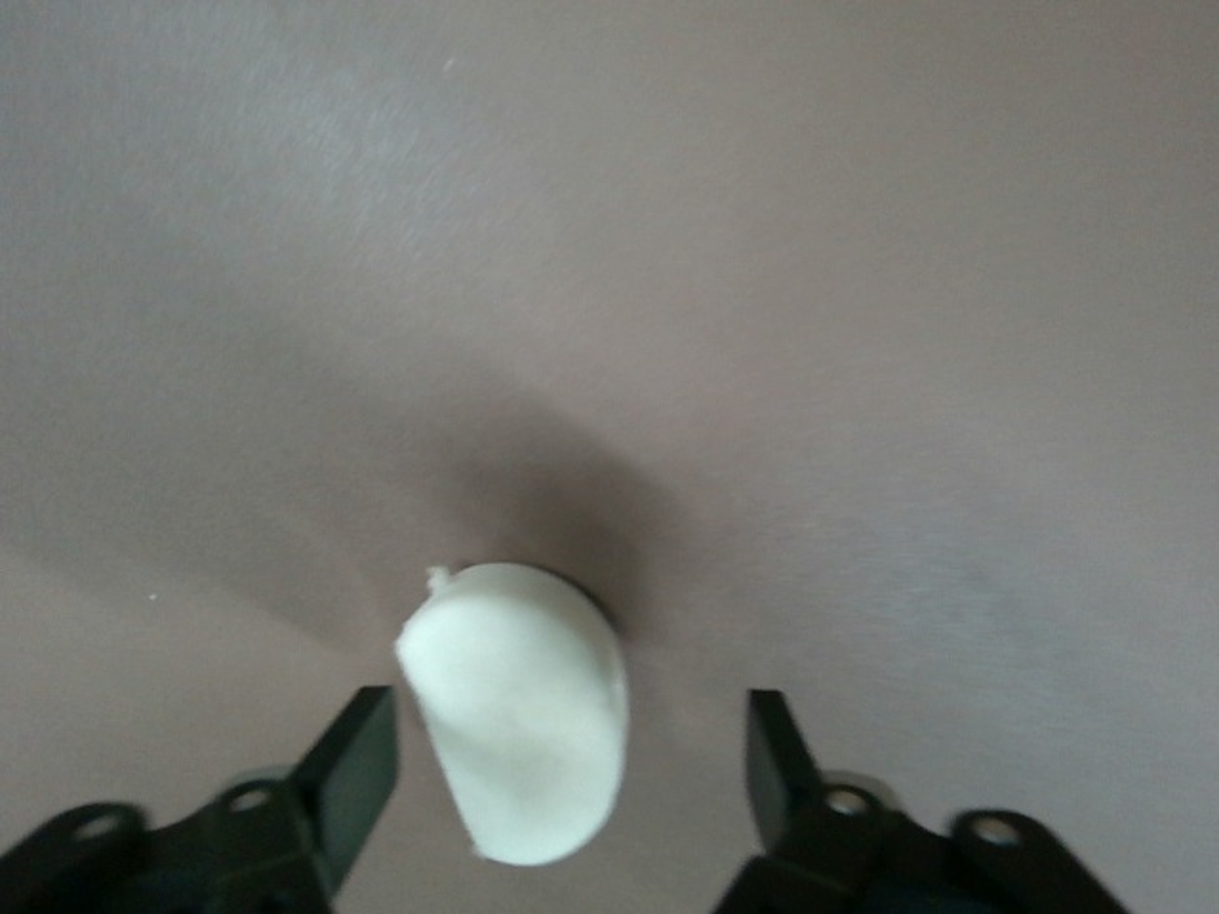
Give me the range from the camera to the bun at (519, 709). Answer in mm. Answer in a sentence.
The range from the camera to the bun at (519, 709) is 158mm.
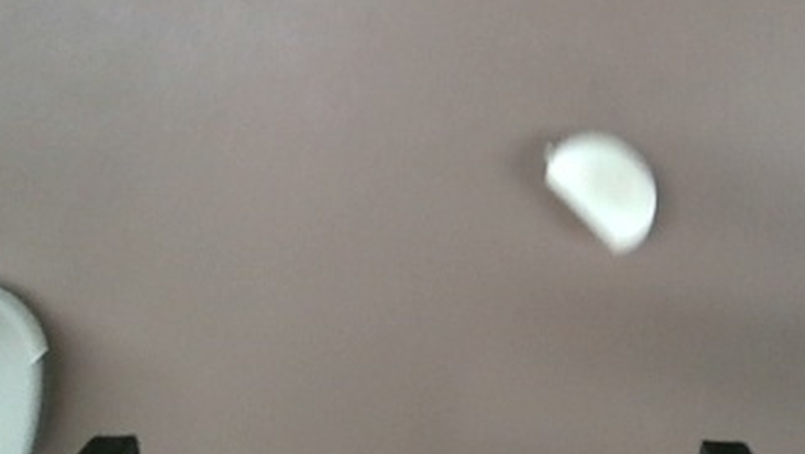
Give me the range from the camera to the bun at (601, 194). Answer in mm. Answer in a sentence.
The range from the camera to the bun at (601, 194) is 509mm.
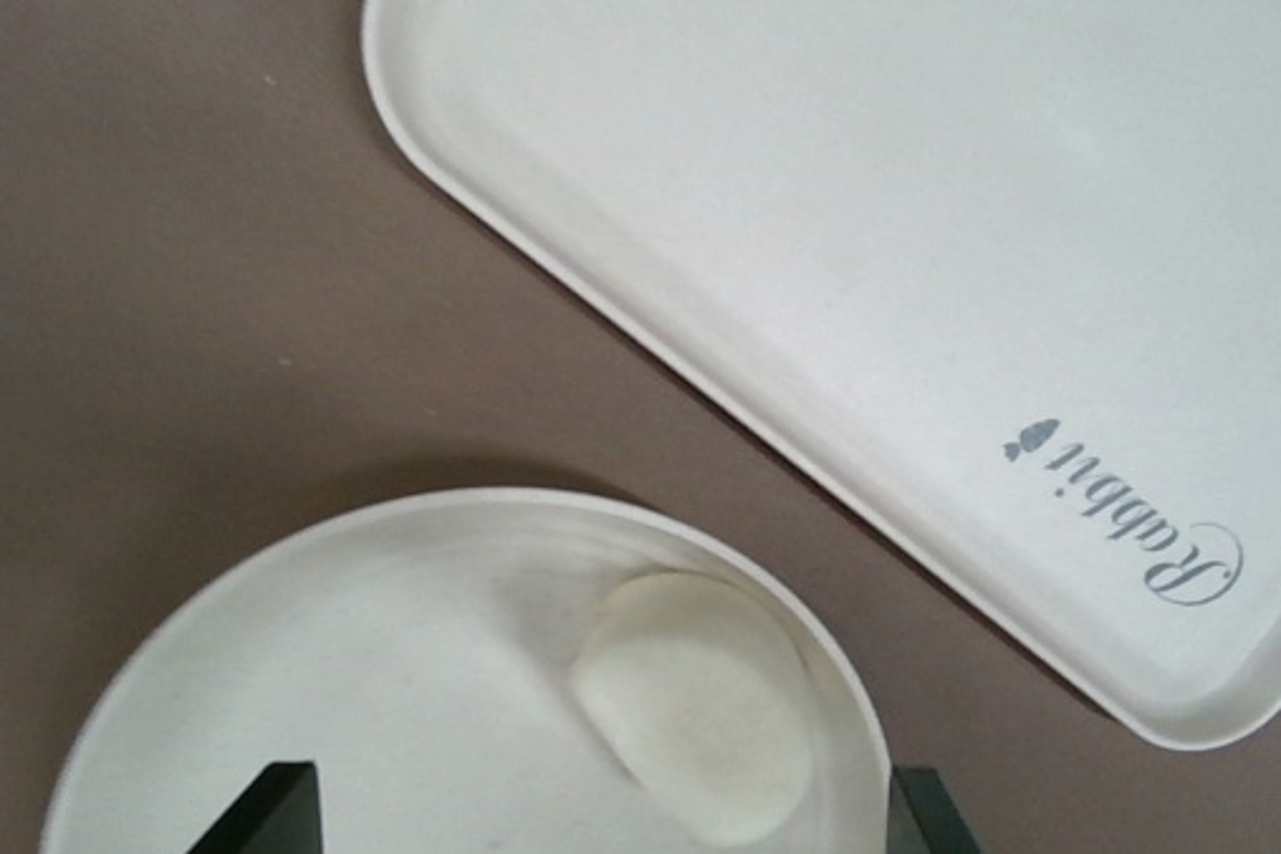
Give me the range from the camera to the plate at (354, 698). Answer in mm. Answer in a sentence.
The range from the camera to the plate at (354, 698) is 235mm.
